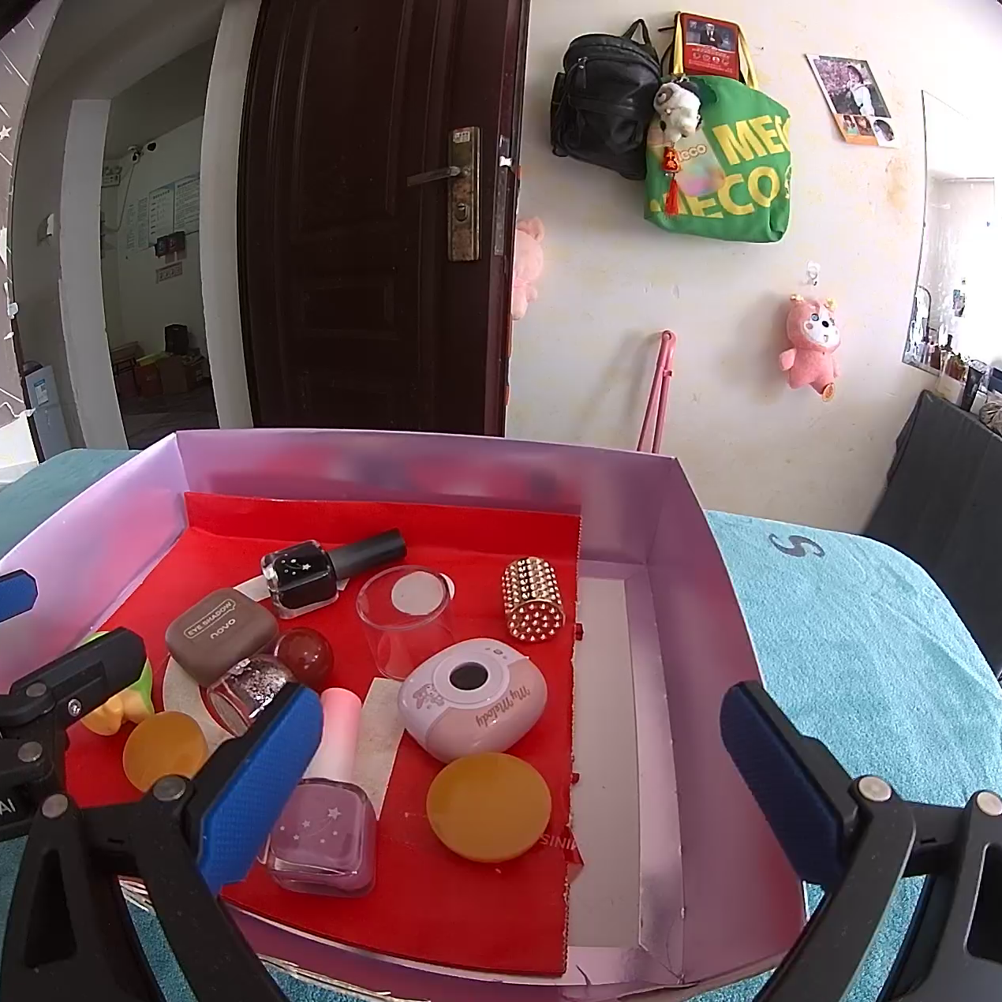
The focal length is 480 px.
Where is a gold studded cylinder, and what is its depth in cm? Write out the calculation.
Pixel: (535, 600)
Edge pixels: (524, 558), (539, 641)
Apparent span = √((539 - 524)² + (641 - 558)²) = 84 px
Real span ≈ 3.8 cm
Depth = focal length × real span / apparent span = 480 × 3.8 / 84 = 21.7 cm
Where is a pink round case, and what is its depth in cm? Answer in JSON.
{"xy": [472, 707], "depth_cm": 15.3}
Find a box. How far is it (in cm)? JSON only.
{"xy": [701, 632], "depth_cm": 16.7}
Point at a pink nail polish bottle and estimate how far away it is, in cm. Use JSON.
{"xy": [326, 829], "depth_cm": 11.7}
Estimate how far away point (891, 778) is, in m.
0.145
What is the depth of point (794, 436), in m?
1.105
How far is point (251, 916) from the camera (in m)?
0.099
